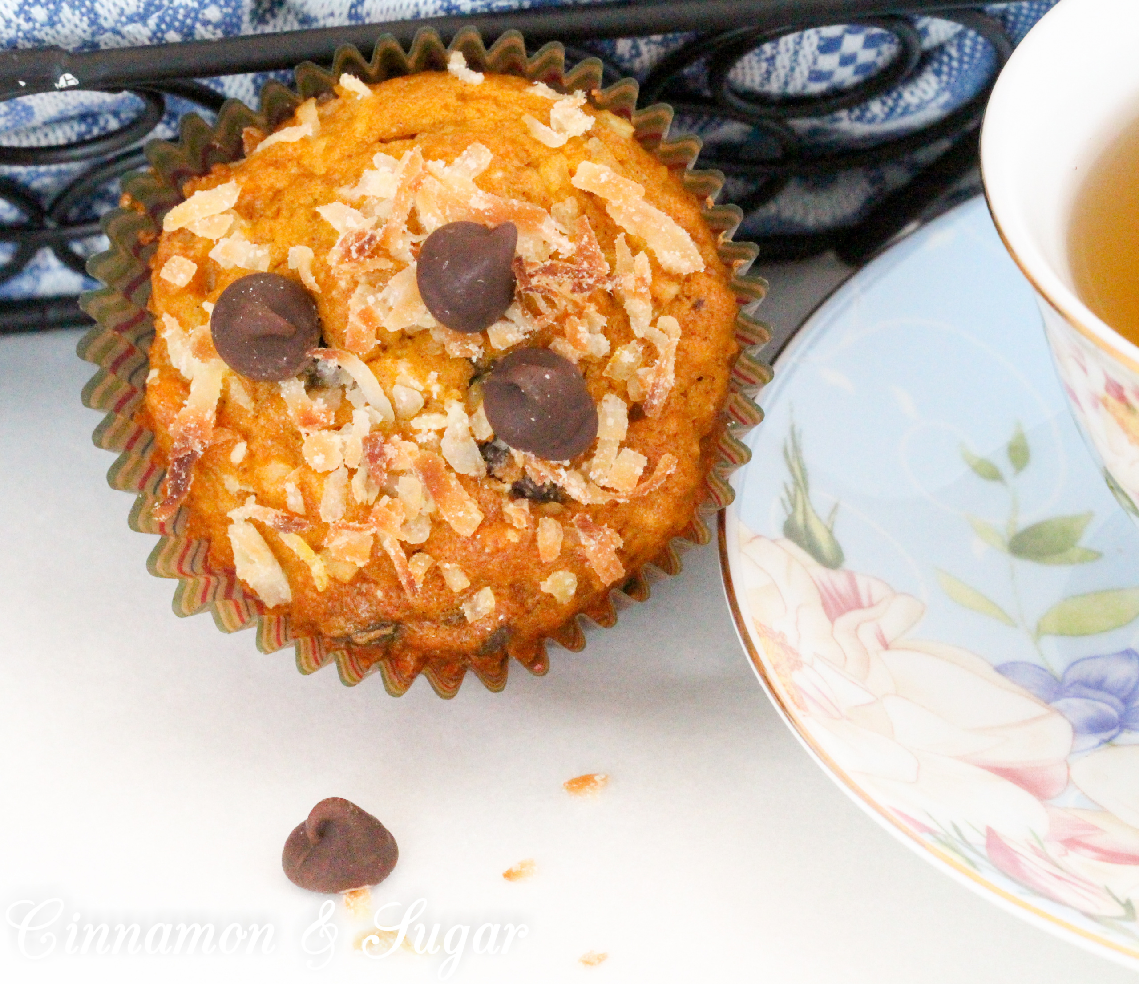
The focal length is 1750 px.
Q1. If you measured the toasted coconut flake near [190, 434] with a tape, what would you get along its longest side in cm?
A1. 1.7 cm

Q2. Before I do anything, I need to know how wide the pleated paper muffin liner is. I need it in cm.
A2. 7.4 cm

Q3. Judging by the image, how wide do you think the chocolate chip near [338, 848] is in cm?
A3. 1.2 cm

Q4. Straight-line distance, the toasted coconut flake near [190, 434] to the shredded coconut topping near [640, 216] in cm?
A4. 5.1 cm

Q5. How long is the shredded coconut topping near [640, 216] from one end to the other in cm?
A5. 1.7 cm

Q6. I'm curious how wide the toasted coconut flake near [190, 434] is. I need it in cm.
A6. 0.4 cm

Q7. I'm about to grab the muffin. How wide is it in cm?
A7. 6.6 cm

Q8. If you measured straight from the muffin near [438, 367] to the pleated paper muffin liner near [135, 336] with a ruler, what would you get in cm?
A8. 3.7 cm

